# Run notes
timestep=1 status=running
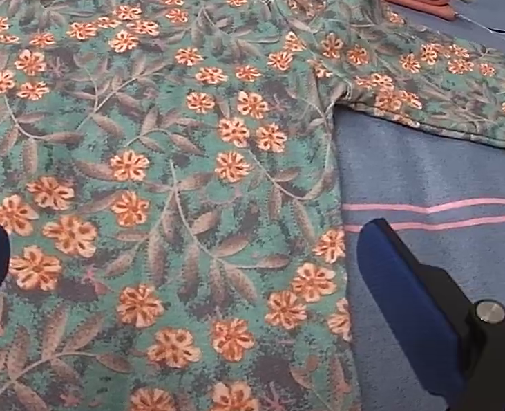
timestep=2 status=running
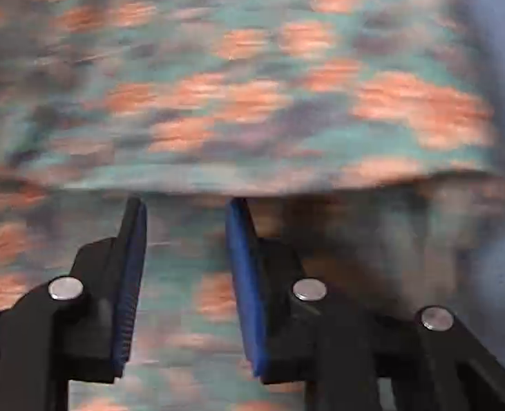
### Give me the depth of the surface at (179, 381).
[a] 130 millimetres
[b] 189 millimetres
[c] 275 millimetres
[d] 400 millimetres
a

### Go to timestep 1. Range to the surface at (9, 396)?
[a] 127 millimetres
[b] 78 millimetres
a

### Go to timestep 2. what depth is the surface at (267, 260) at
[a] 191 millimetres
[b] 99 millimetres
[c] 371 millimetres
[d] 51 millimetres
b

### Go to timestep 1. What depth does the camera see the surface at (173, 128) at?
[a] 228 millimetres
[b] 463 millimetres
a

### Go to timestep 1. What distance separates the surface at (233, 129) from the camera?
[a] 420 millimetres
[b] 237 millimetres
b

